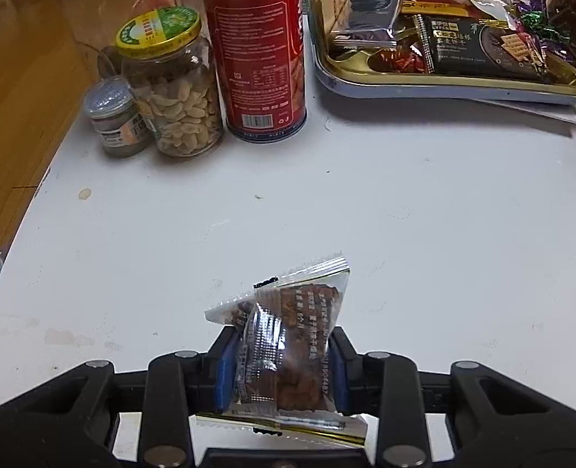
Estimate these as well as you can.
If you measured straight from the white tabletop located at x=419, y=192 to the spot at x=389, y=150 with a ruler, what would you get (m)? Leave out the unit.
0.051
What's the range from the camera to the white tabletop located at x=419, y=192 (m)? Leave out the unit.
0.317
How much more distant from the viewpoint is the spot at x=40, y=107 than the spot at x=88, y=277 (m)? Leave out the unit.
0.660
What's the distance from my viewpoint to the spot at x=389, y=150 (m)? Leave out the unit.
0.344
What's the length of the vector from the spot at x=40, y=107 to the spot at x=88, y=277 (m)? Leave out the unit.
0.938
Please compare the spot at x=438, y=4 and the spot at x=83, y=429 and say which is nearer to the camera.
spot at x=83, y=429
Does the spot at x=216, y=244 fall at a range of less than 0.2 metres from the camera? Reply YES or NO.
NO.
